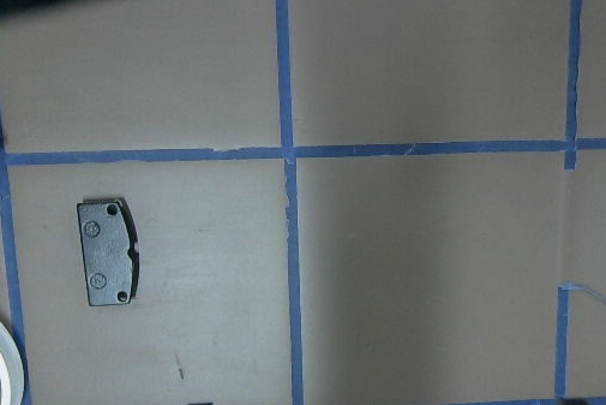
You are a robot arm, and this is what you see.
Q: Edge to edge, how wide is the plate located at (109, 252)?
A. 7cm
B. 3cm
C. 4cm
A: C.
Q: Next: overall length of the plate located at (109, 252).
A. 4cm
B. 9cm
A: B.
